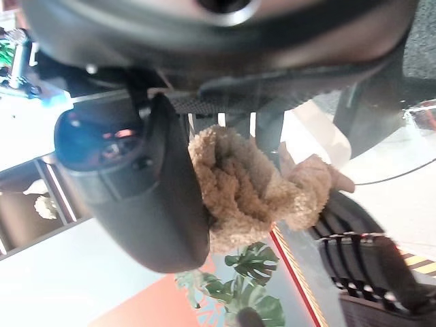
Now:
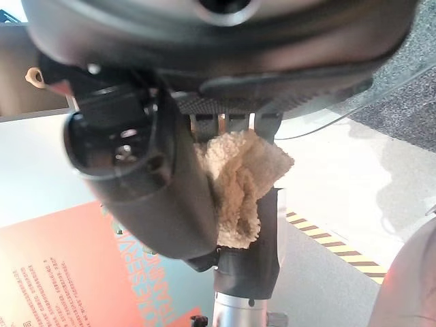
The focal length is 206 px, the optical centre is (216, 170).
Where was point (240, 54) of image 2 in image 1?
on the gripper
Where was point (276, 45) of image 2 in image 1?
on the gripper
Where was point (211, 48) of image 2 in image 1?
on the gripper
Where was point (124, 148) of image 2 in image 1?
moved
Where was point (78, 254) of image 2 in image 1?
out of view
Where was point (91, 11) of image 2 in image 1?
on the gripper
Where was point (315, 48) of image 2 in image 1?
on the gripper
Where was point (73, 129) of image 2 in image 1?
on the gripper
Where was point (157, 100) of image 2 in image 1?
on the gripper
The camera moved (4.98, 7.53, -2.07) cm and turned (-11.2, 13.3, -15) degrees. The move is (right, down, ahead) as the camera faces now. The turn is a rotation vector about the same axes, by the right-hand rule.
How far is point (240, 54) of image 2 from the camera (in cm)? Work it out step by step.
Match in image 1: it moves with the camera, so can't triangulate
Depth by eye ≈ 5.2 cm
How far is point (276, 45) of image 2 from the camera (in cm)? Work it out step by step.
Match in image 1: it moves with the camera, so can't triangulate
Depth by eye ≈ 5.0 cm
